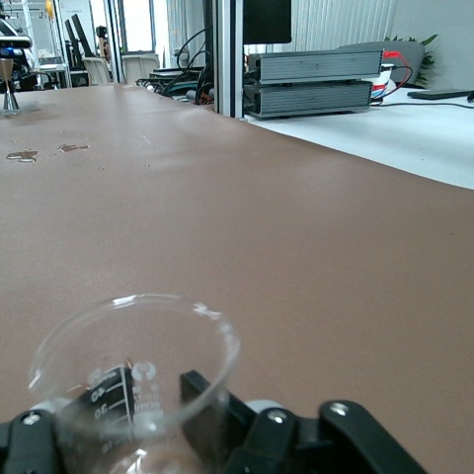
Find: distance between gripper tips and the cup @ <150, 424>.

about 4.6 centimetres

